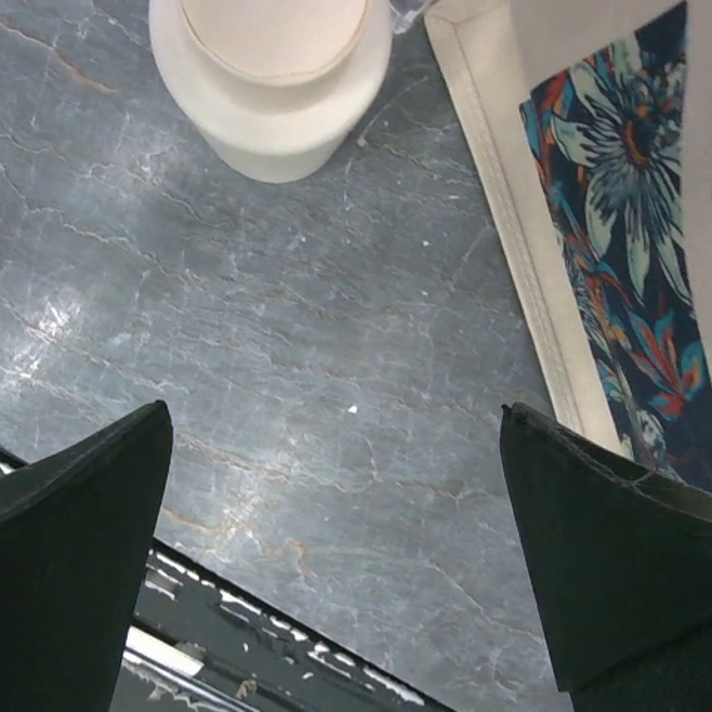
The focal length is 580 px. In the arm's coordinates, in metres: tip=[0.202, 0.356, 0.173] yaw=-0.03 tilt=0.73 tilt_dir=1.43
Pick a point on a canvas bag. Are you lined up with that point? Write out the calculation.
Canvas bag: pixel (640, 129)
Spot straight below the gripper: (306, 340)
Offset right in the picture ~ 0.099 m
Offset up in the picture ~ 0.082 m
Picture right, in the arm's axes = (cos(yaw), sin(yaw)) = (cos(-0.03), sin(-0.03)) = (1.000, -0.030)
Picture up, in the arm's axes = (-sin(yaw), cos(yaw)) = (0.030, 1.000)
Move = offset right * picture right + offset up * picture up = 0.099 * (1.000, -0.030) + 0.082 * (0.030, 1.000) = (0.101, 0.079) m
Goal = tip + move = (0.202, 0.356) + (0.101, 0.079) = (0.303, 0.435) m
Length of the move = sqrt(0.101**2 + 0.079**2) = 0.128 m
Lined up (within 0.02 m)? 0.128 >= 0.02, so no
